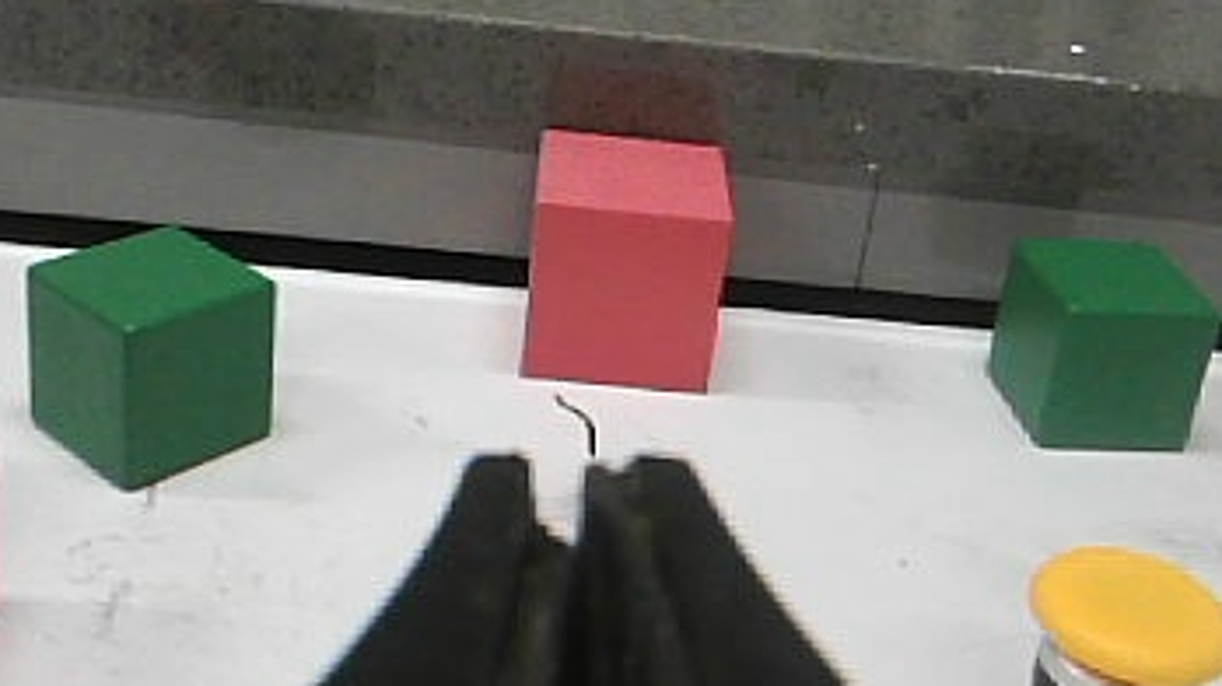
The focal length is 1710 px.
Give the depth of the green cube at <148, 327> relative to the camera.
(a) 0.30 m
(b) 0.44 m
b
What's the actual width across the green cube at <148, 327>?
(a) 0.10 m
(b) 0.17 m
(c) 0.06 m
c
